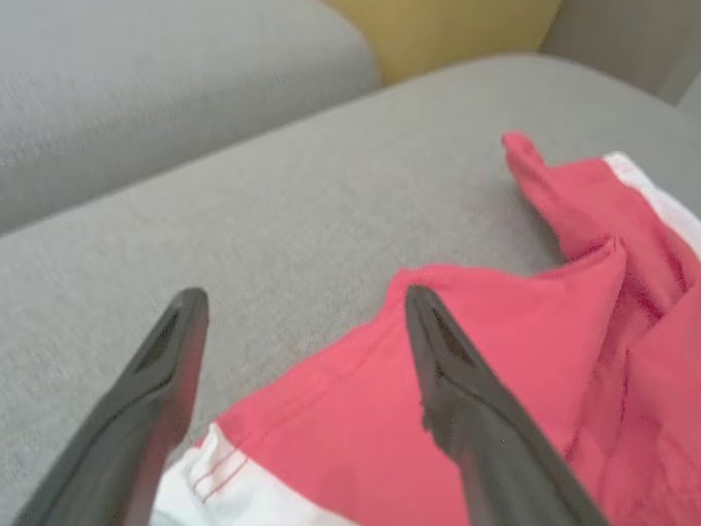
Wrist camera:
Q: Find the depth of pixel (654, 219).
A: ~12 in.
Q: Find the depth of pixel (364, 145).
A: ~14 in.
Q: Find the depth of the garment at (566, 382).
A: ~7 in.
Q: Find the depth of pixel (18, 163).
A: ~14 in.
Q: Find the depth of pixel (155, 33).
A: ~17 in.
